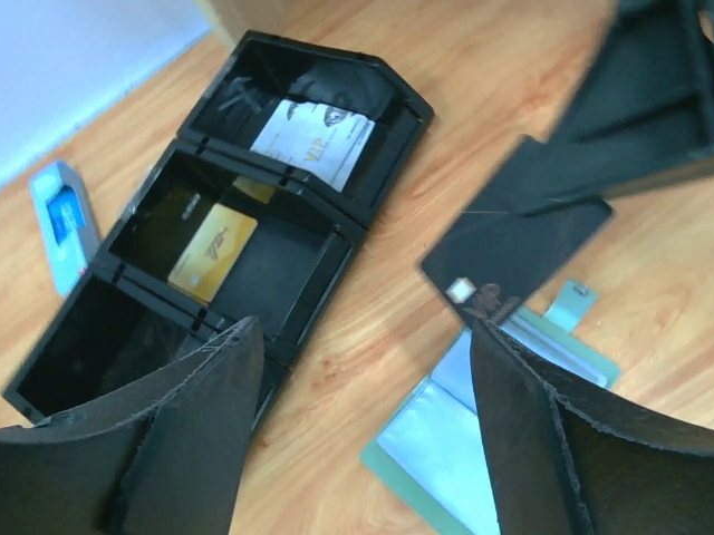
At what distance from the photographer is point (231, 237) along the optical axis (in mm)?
446

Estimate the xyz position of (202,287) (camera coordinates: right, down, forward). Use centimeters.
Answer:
(-13.9, 1.8, 43.7)

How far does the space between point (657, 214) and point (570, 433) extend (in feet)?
1.107

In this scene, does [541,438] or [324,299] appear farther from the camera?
[324,299]

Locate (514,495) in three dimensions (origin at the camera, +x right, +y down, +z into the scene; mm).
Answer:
(35, 50, 104)

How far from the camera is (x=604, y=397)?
3.44 inches

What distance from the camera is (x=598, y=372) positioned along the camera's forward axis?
31.3 cm

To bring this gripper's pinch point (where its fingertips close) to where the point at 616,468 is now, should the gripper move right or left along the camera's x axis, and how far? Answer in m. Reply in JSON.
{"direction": "right", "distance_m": 0.031}

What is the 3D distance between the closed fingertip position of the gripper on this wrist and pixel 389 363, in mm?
225

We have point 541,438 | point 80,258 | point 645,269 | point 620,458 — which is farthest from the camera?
point 80,258

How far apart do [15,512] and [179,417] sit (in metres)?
0.033

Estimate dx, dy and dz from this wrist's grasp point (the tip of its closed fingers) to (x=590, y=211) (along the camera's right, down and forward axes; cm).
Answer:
(9.1, -4.2, 4.1)

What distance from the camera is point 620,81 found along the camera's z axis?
0.578 ft

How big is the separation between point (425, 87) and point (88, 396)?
0.409 meters

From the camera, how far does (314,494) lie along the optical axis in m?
0.346

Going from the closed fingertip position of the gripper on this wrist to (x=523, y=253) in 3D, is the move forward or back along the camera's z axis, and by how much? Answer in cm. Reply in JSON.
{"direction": "forward", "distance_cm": 5.7}

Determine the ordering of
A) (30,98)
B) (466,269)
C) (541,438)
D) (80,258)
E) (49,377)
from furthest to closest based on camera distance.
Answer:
(30,98)
(80,258)
(49,377)
(466,269)
(541,438)

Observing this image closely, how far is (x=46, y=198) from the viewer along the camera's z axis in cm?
50.3

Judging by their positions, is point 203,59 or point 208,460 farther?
point 203,59

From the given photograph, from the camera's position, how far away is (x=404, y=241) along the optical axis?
0.401m

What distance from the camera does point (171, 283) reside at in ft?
1.481

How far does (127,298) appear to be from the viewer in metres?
0.417

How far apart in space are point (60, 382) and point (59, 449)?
404mm

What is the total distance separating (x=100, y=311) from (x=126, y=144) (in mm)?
232

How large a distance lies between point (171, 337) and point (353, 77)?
0.272 meters

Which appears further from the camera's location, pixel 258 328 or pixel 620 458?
pixel 258 328

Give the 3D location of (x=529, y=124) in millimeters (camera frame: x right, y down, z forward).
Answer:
(147, -122, 408)
